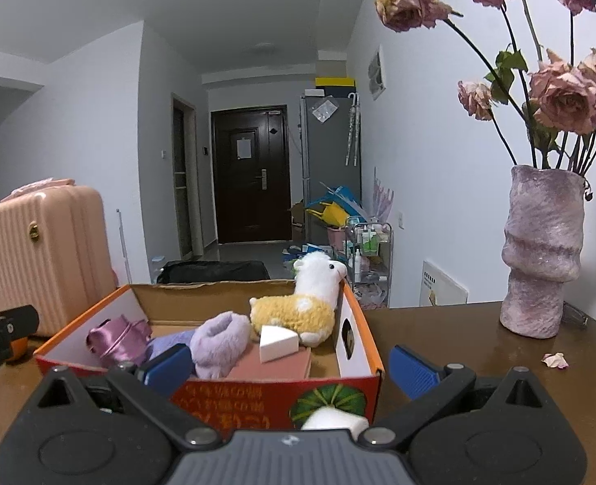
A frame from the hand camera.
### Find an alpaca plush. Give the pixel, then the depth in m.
(309, 302), 0.349 m

